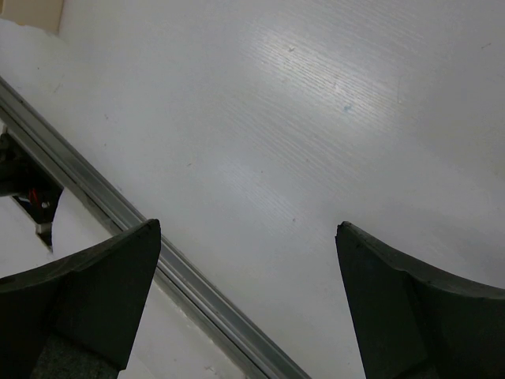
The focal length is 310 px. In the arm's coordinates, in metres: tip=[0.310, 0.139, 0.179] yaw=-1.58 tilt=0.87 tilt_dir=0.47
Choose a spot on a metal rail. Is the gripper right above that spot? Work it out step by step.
Metal rail: pixel (262, 359)
Going straight down, the gripper lands at: (338, 189)
Gap right in the picture ≈ -0.085 m
Gap up in the picture ≈ -0.211 m
Picture right, in the arm's axes = (cos(yaw), sin(yaw)) = (cos(-1.58), sin(-1.58)) = (-0.009, -1.000)
Picture up, in the arm's axes = (-sin(yaw), cos(yaw)) = (1.000, -0.009)
Move = gap right * picture right + gap up * picture up = -0.085 * (-0.009, -1.000) + (-0.211) * (1.000, -0.009) = (-0.210, 0.087) m
Target = tip + move = (0.310, 0.139) + (-0.210, 0.087) = (0.100, 0.226) m
Length of the move = sqrt((-0.210)^2 + 0.087^2) = 0.227 m
Lined up (within 0.02 m)? 0.227 >= 0.02, so no
